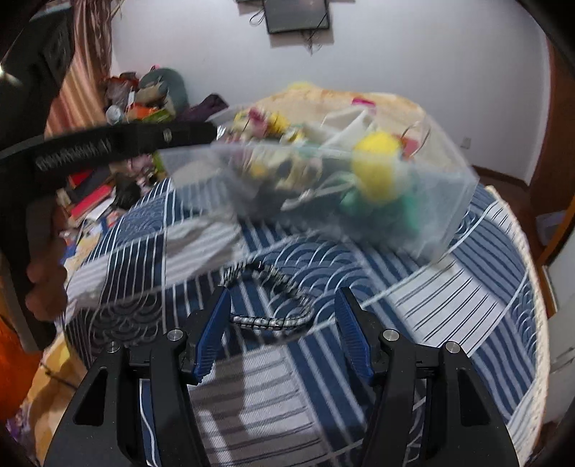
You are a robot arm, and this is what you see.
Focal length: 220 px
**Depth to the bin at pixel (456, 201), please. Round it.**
Approx. 10 centimetres.

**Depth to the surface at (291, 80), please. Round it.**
Approx. 123 centimetres.

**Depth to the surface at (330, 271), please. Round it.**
Approx. 15 centimetres.

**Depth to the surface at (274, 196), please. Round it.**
Approx. 16 centimetres.

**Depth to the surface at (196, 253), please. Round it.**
Approx. 18 centimetres.

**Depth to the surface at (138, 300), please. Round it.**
Approx. 15 centimetres.

